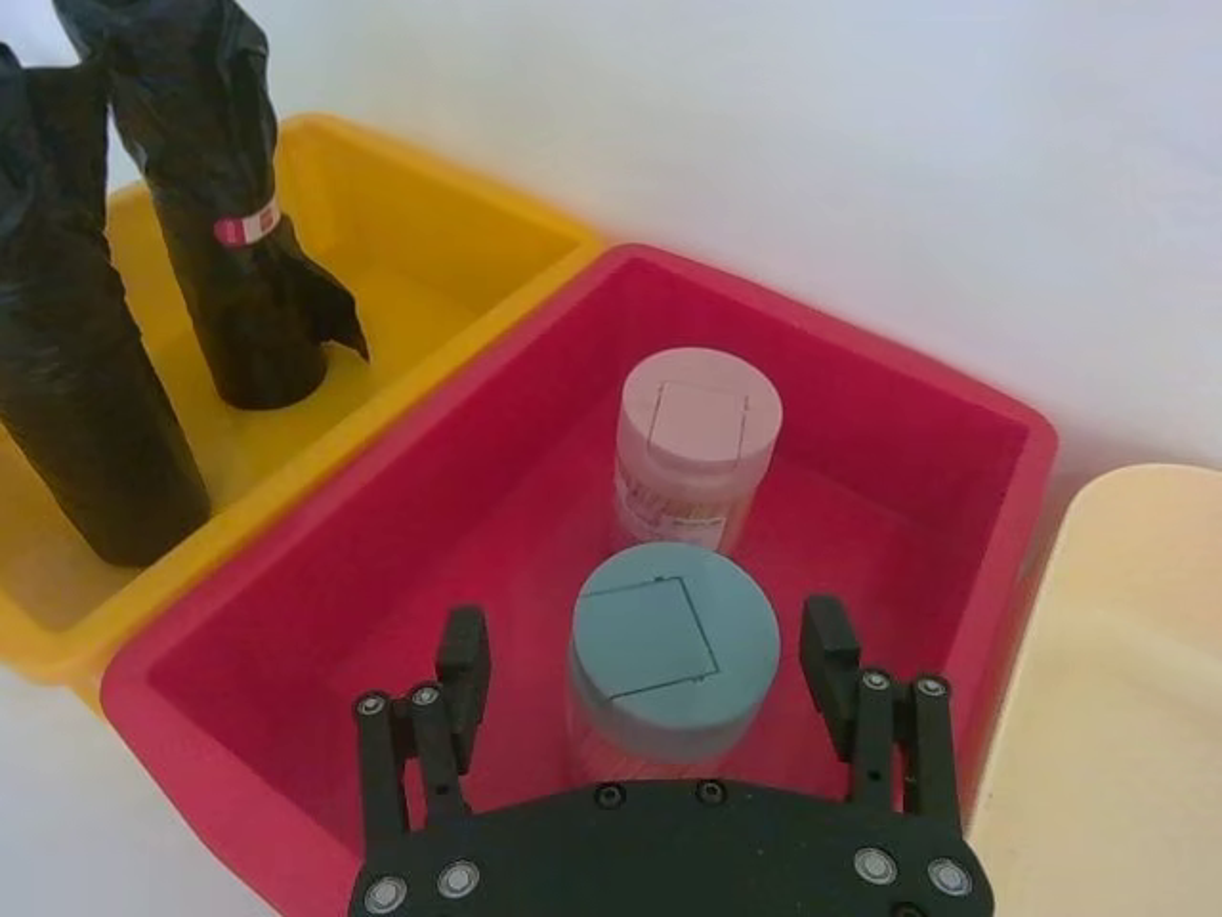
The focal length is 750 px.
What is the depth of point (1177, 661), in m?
0.272
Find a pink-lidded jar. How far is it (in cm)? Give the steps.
Pixel: (701, 411)
Endpoints: (617, 445), (771, 454)
Size in the image = √((771 - 617)² + (454 - 445)²) = 154 px
True size ≈ 4.6 cm
Depth = focal length · true size / size in the image = 750 · 4.6 / 154 = 22.4 cm
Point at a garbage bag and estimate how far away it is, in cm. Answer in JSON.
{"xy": [188, 58], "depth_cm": 21.5}
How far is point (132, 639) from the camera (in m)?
0.178
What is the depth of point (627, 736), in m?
0.171
